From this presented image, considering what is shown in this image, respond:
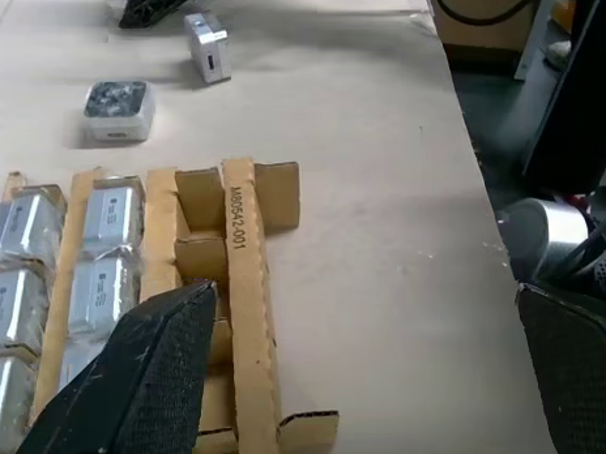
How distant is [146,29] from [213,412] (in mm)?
352

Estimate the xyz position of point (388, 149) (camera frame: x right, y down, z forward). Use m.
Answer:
(0.059, -0.053, 0.358)

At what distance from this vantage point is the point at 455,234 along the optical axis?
311 millimetres

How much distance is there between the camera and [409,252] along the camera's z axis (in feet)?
0.990

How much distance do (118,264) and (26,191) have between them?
0.259ft

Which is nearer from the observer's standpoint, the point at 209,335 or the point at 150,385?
the point at 150,385

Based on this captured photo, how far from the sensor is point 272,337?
245 mm

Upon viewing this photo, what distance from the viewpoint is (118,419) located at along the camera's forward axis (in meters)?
0.060

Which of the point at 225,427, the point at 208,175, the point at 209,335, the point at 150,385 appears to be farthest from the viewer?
the point at 208,175

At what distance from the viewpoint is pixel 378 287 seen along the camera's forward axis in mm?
286

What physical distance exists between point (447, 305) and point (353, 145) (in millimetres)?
136

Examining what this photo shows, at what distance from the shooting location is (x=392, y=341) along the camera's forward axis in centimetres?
26.4

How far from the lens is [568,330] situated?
0.082 m

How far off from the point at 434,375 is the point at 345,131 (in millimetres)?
188

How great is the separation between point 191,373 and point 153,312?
0.013 meters

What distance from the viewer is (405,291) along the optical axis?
0.284 m

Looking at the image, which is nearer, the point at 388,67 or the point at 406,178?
the point at 406,178

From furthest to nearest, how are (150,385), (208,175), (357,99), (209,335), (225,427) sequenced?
(357,99) → (208,175) → (225,427) → (209,335) → (150,385)

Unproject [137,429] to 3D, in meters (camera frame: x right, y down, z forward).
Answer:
(-0.020, 0.025, 0.063)

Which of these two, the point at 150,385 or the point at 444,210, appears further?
the point at 444,210

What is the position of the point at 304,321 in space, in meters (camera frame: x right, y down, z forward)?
(0.001, 0.050, 0.271)

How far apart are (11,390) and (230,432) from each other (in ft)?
0.289

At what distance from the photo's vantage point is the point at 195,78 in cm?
40.6
